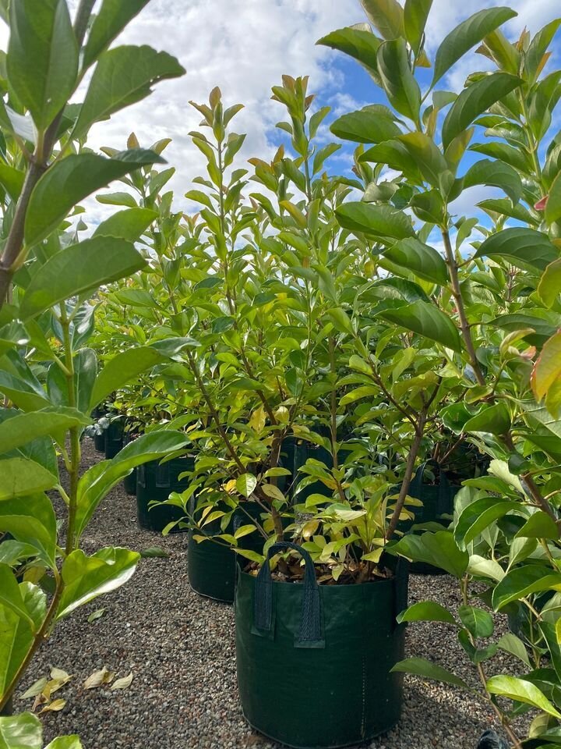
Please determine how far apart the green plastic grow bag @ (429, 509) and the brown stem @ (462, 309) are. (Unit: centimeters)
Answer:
~144.3 cm
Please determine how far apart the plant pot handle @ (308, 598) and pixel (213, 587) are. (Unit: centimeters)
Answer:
~79.7 cm
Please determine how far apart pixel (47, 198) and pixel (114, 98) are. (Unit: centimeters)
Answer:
~11.8 cm
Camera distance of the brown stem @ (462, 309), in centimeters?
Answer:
It's about 105.8 cm away.
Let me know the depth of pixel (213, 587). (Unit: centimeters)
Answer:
Maybe 219.6 cm.
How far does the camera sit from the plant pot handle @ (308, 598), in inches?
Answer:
Roughly 57.3 in.
